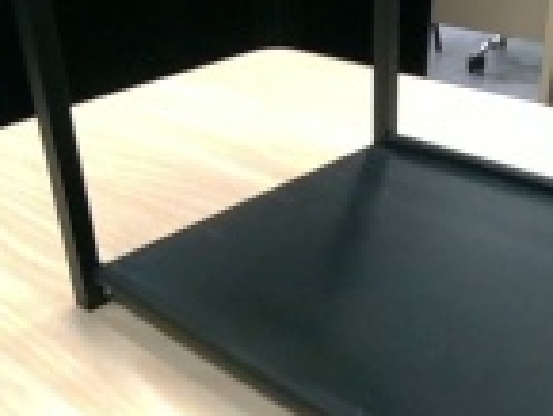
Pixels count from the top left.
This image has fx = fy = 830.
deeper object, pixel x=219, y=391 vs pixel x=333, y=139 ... pixel x=333, y=139
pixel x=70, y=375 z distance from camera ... 0.30 m
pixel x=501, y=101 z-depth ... 0.54 m
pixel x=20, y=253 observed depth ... 0.38 m
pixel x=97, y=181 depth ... 0.45 m
